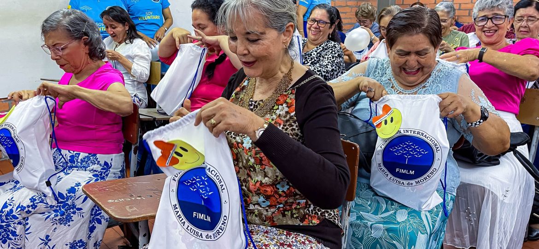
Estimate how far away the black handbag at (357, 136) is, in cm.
209.8
